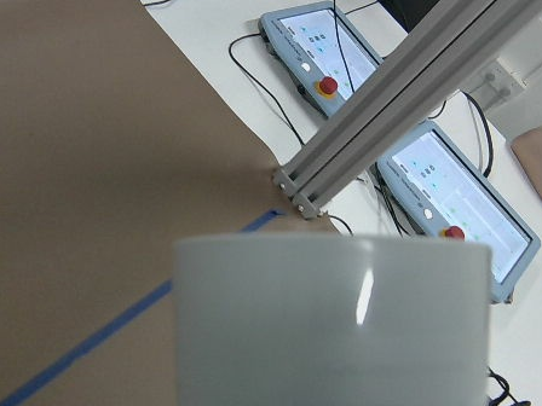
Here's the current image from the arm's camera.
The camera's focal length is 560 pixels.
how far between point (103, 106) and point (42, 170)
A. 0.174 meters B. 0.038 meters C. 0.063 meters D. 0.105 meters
D
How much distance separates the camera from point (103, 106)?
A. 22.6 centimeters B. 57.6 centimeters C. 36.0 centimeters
B
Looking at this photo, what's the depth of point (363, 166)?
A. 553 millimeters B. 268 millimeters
A
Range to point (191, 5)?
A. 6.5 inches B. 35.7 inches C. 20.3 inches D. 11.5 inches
B
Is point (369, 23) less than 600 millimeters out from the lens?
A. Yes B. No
B
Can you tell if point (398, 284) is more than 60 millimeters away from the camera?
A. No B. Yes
B
